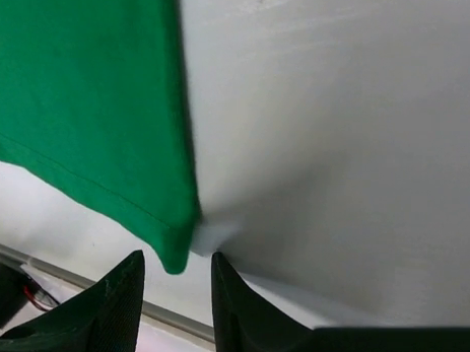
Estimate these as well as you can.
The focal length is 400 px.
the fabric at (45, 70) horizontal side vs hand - Left
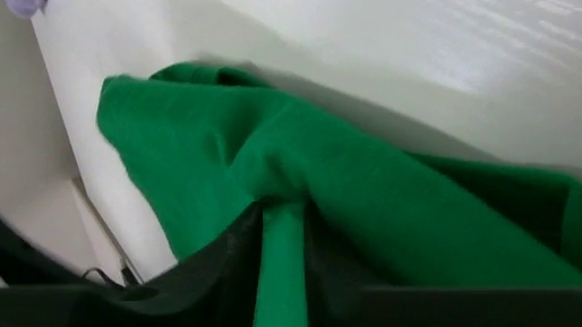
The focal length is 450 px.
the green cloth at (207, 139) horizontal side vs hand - Left
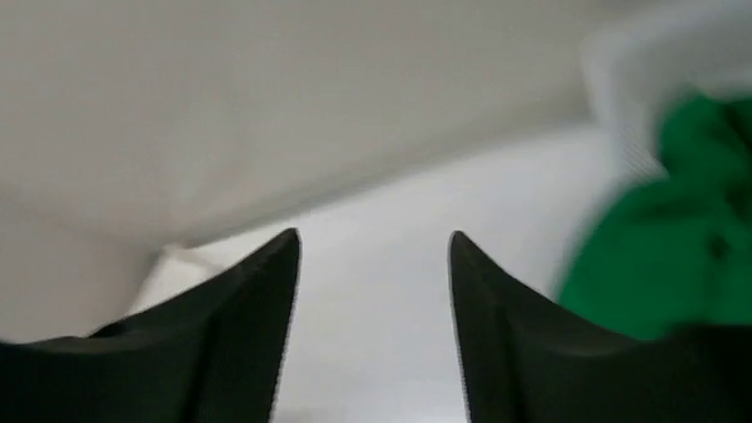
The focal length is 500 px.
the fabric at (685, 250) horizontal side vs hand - Right
